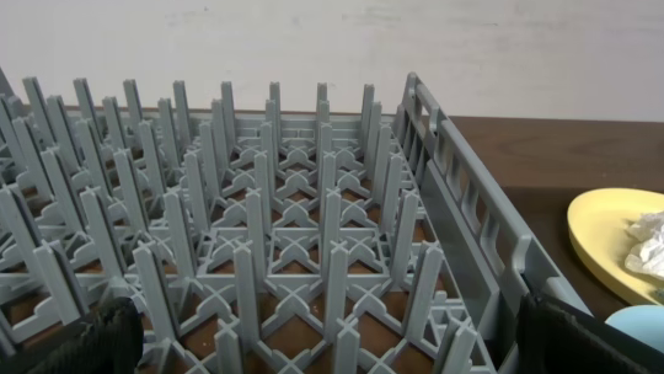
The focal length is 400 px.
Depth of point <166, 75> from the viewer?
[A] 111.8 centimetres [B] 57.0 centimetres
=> B
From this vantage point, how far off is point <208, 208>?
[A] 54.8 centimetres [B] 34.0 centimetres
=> B
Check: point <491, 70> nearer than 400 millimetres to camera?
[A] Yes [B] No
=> B
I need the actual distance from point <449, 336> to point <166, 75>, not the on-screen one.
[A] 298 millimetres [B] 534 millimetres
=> B
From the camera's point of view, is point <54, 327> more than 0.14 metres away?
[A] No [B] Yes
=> B
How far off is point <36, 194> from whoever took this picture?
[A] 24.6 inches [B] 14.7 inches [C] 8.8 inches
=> B
